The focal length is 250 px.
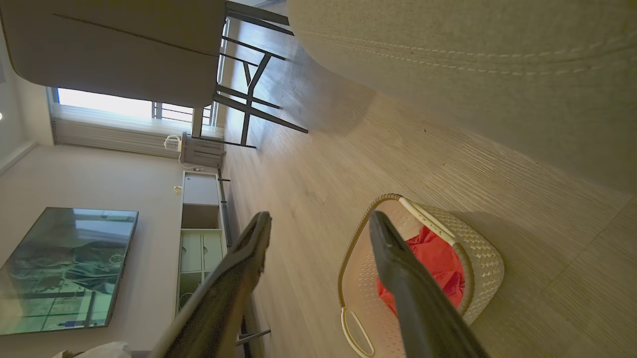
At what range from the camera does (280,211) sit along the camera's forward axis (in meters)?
1.380

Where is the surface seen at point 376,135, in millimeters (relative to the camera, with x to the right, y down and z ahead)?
(170, -118, 705)

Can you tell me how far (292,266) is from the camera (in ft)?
3.819

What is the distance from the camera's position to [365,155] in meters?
0.741

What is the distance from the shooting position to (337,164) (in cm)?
88.1

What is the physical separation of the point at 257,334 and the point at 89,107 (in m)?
3.643

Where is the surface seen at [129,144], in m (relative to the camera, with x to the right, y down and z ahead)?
(-2.547, -0.437, 3.287)

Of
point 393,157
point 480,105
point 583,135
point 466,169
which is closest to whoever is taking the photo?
point 583,135

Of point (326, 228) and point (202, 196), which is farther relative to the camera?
point (202, 196)

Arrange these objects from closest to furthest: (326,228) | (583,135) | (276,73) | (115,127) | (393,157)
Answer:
(583,135) → (393,157) → (326,228) → (276,73) → (115,127)

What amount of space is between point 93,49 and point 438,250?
1.004 m

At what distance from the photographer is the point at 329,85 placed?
0.988 m

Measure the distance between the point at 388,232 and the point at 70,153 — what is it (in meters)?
4.213

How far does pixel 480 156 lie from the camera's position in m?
0.440

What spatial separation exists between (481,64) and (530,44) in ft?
0.089

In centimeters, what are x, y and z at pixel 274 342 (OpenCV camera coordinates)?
(-23.0, 89.2, 130.8)

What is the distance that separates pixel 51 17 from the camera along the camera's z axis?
586 mm

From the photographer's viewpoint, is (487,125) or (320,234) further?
(320,234)

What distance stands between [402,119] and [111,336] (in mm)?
2170

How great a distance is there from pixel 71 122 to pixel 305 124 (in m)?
3.524

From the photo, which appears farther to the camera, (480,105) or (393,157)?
(393,157)

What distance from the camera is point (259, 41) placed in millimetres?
2072

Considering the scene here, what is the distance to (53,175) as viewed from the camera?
2566 millimetres
